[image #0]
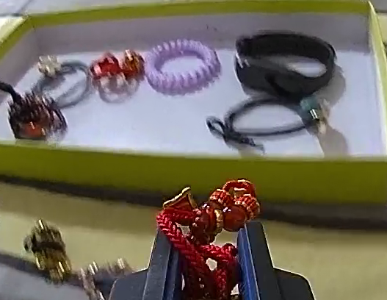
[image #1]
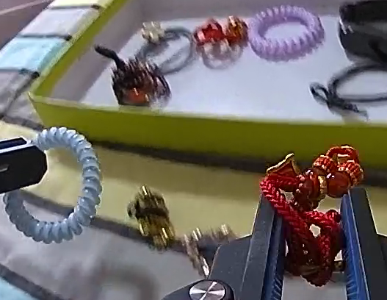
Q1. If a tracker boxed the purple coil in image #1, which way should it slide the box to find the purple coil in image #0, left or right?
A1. Left

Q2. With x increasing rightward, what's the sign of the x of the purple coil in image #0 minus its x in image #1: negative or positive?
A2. Negative

